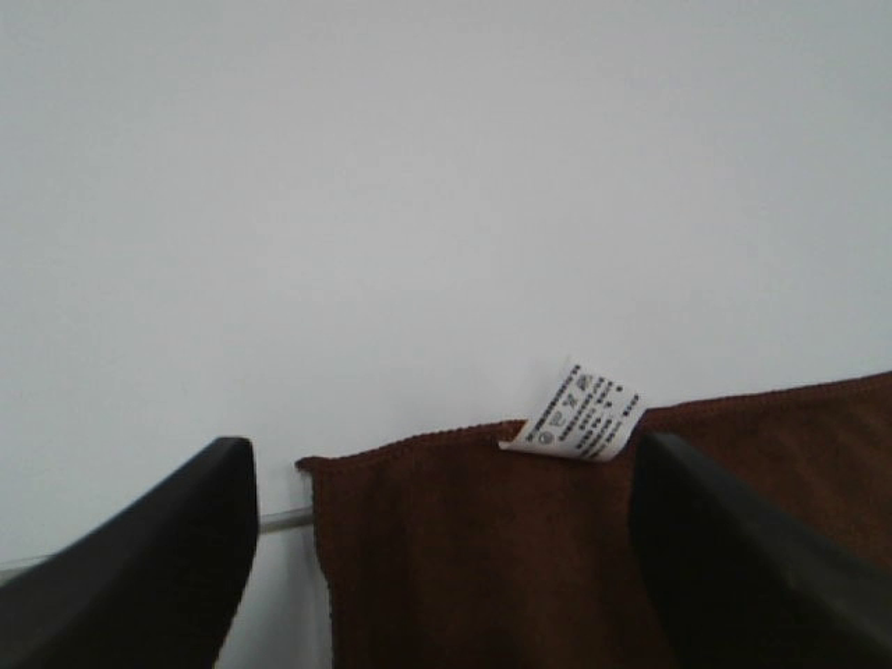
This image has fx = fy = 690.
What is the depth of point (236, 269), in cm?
23.6
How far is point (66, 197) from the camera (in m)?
0.259
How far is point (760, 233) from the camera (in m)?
0.265
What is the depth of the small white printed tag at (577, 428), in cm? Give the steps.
True size ≈ 2.4 cm
Endpoints: (549, 402), (610, 459)
Size in pixels = √((610 - 549)² + (459 - 402)²) = 83 px
Depth = focal length × true size / size in pixels = 690 × 2.4 / 83 = 20.0 cm
